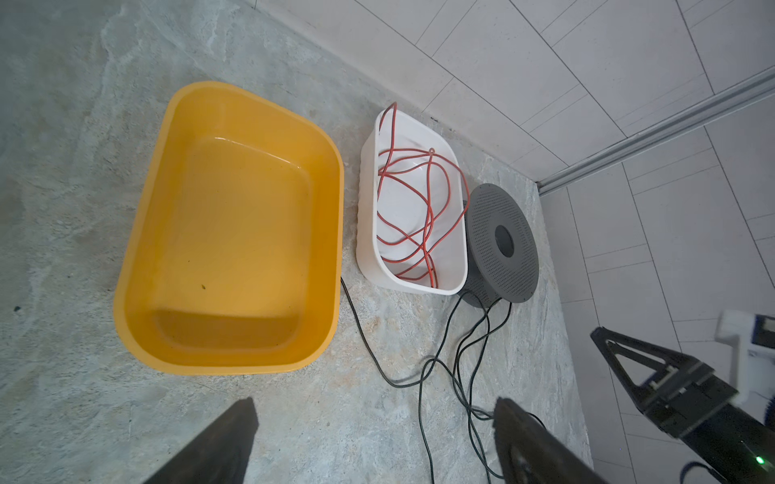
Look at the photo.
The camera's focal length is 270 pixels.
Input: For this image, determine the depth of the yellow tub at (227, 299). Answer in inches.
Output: 10.5
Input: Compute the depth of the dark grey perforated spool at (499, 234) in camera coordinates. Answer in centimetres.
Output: 47.0
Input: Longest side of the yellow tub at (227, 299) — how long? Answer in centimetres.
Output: 24.3
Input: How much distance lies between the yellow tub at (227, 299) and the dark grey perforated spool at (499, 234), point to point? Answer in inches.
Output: 16.6
